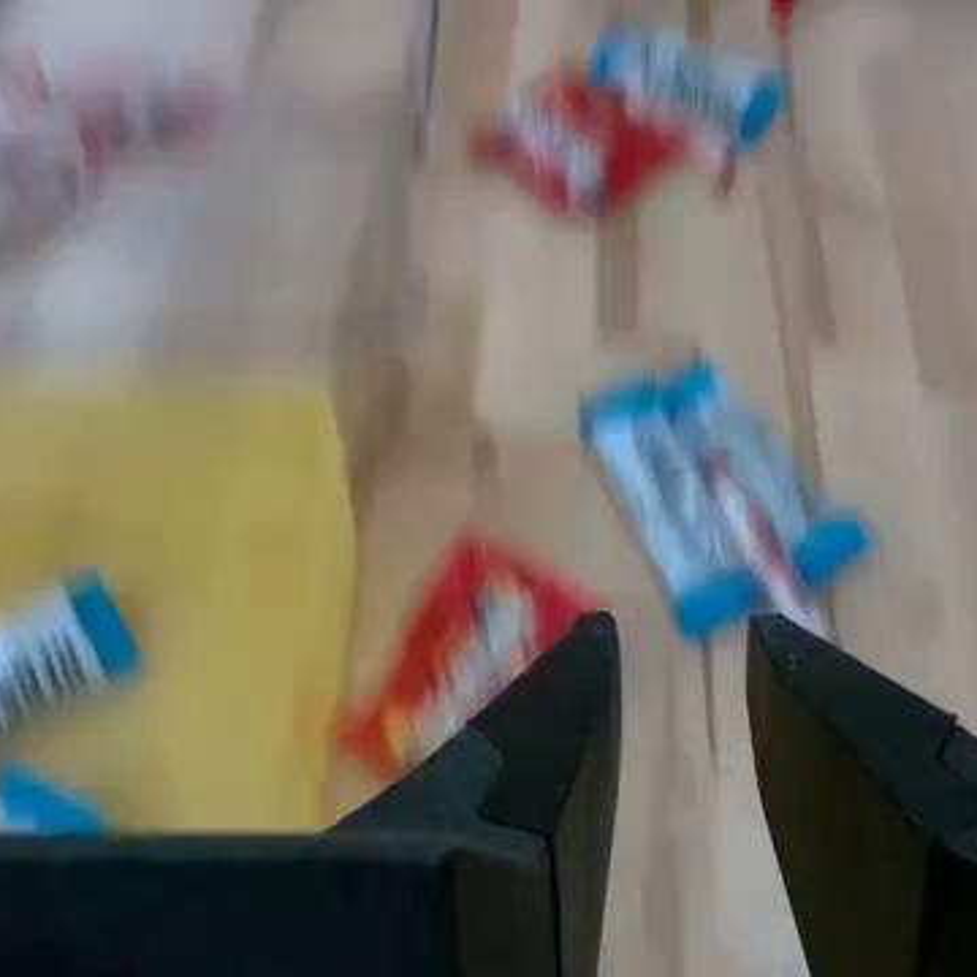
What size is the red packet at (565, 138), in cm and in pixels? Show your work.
Actual span ≈ 7.0 cm
Opposite edges: (514, 104), (641, 188)
Span in the image = √((641 − 514)² + (188 − 104)²) = 152 px
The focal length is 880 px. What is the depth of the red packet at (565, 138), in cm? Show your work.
Distance from the camera = focal length × actual span / span in the image = 880 × 7.0 / 152 = 40.5 cm
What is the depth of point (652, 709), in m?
0.286
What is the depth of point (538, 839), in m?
0.057
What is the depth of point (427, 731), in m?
0.263
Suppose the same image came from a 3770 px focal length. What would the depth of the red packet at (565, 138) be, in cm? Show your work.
Distance from the camera = focal length × actual span / span in the image = 3770 × 7.0 / 152 = 173.6 cm
